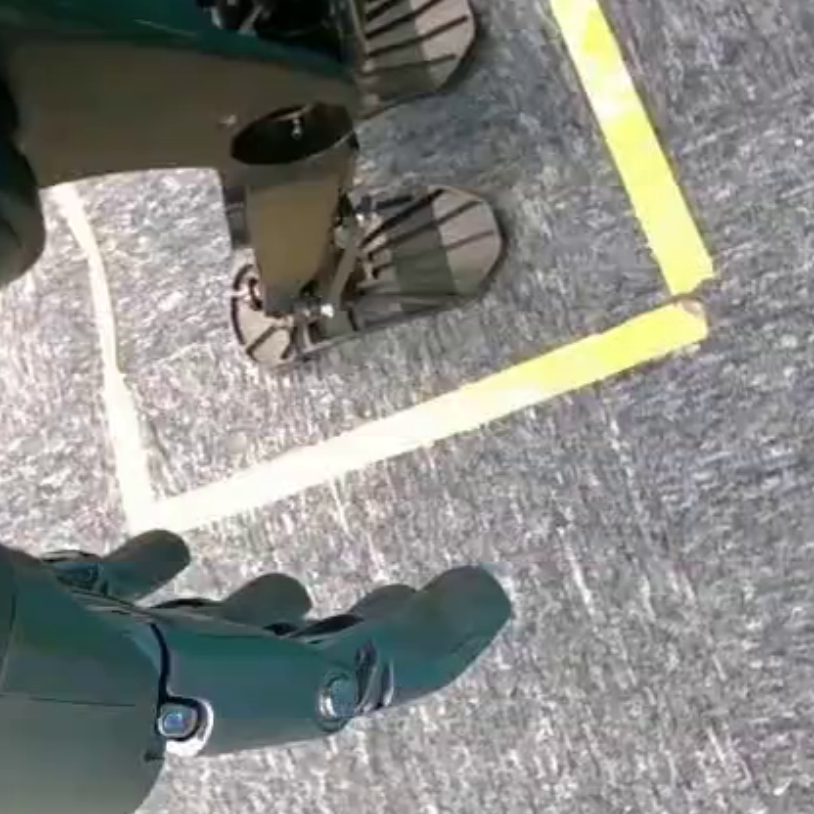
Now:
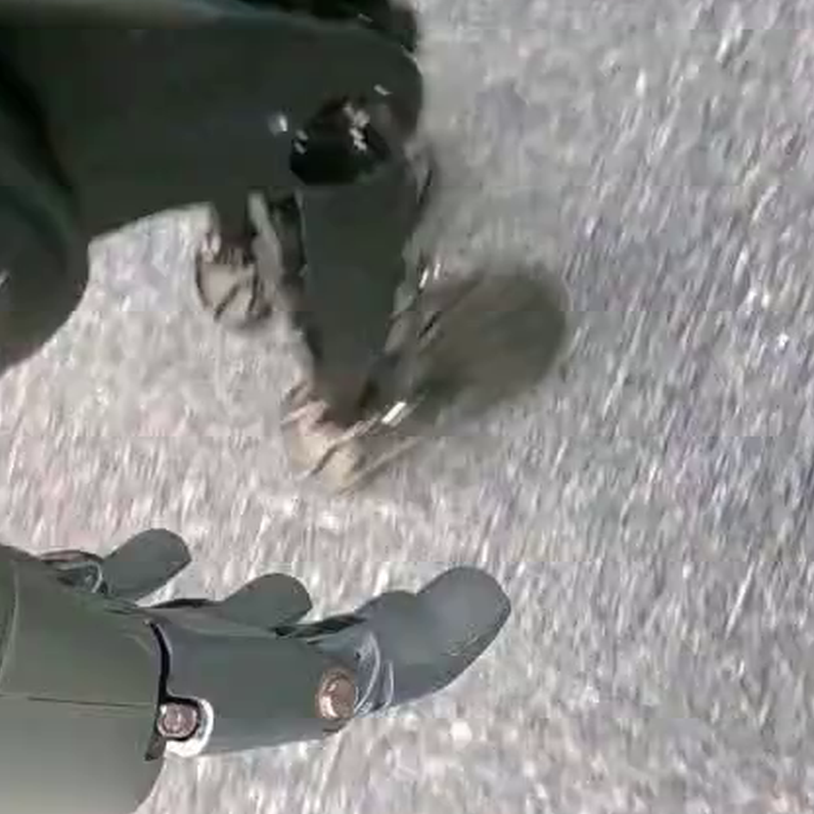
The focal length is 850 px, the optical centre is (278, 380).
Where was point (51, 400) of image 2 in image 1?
hidden
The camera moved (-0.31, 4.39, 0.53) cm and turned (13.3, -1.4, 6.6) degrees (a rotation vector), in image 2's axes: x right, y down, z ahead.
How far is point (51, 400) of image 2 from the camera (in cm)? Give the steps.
Match in image 1: hidden, so can't triangulate
Depth: about 69.9 cm
